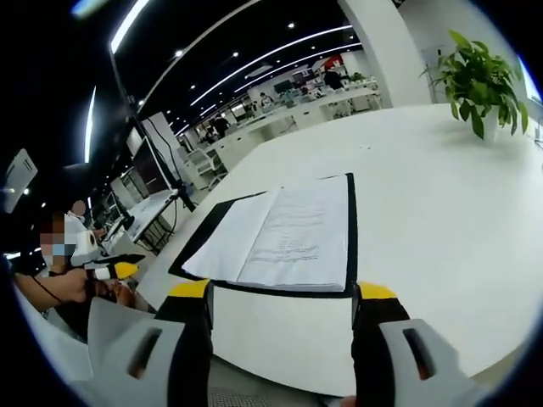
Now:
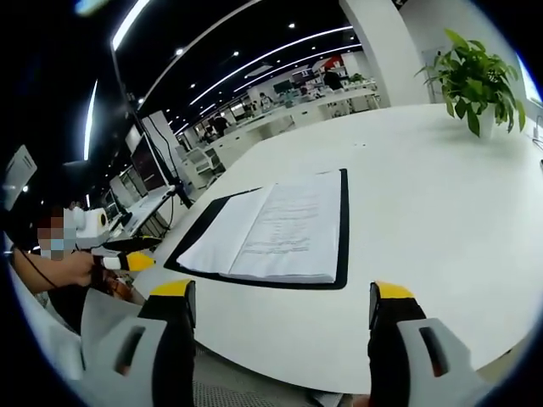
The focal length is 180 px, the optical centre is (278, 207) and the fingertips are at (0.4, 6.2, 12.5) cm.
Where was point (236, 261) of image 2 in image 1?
[243, 269]
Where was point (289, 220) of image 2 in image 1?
[297, 227]
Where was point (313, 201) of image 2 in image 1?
[320, 207]
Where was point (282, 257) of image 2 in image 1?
[291, 265]
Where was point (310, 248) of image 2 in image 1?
[319, 256]
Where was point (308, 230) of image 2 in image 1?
[317, 237]
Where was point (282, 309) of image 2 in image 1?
[292, 317]
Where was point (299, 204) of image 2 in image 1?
[306, 210]
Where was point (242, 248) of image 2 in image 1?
[249, 256]
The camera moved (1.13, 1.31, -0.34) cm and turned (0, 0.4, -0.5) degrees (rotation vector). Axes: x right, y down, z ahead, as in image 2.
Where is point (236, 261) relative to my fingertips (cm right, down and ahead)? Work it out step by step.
In image 1: (243, 269)
Lens distortion: small
Corrected for the turn = (243, 269) rotated by (0, -0.4, 0.5) degrees = (241, 269)
Shift in y = 269 - 261 = 8 px, too small to triangulate
Depth by eye ≈ 31.2 cm
Right of the camera ≈ -7.8 cm
Down from the camera ≈ 9.9 cm
From the fingertips = (right, down, depth) - fingertips = (-7.8, 9.9, 31.2) - (0.4, 6.2, 12.5) = (-8.2, 3.7, 18.7) cm
Would the fingertips close on that exact spot? no
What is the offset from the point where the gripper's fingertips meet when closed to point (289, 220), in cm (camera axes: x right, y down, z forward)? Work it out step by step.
In image 1: (297, 227)
Lens distortion: small
Corrected for the turn = (297, 227) rotated by (0, -0.4, 0.5) degrees = (296, 227)
Shift in x = 296 - 289 = 7 px, too small to triangulate
Depth by eye ≈ 34.6 cm
Right of the camera = (x - centre x) * depth / focal length = (289 - 278) * 34.6 / 180 = 2.1 cm
Down from the camera = (y - centre y) * depth / focal length = (220 - 207) * 34.6 / 180 = 2.5 cm
From the fingertips = (right, down, depth) - fingertips = (2.1, 2.5, 34.6) - (0.4, 6.2, 12.5) = (1.7, -3.7, 22.1) cm
Would the fingertips close on that exact spot? no
